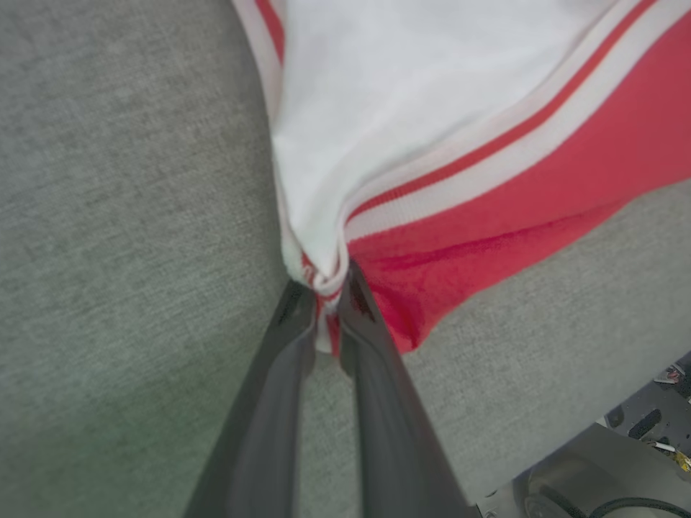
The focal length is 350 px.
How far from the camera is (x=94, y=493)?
0.087 m

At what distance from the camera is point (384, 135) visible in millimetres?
87

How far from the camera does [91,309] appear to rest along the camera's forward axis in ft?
0.254

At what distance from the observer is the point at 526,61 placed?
0.309 ft

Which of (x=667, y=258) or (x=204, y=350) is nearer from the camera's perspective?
(x=204, y=350)

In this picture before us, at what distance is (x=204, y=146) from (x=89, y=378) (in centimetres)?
6.3

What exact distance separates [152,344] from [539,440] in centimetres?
13.5

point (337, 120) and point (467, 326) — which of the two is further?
point (467, 326)

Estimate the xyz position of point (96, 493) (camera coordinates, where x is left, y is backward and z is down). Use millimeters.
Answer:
(66, -87, 63)

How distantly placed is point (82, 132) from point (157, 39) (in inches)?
1.04

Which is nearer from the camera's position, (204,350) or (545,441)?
(204,350)

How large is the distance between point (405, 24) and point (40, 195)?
94mm

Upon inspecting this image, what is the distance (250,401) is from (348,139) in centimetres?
6.2

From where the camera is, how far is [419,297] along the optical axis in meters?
0.102

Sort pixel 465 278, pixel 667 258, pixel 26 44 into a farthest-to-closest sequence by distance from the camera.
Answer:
pixel 667 258 > pixel 465 278 > pixel 26 44

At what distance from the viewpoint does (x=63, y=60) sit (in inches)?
2.64

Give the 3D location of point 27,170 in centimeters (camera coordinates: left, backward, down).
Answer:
(7.0, -6.9, -1.9)

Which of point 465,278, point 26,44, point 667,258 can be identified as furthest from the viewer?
point 667,258

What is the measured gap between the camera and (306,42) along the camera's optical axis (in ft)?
0.257

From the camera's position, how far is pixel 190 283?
0.272 ft

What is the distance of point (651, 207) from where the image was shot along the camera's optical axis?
121mm

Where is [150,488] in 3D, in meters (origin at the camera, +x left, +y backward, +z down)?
(0.053, -0.091, 0.063)

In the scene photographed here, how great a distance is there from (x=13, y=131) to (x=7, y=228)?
0.070 feet
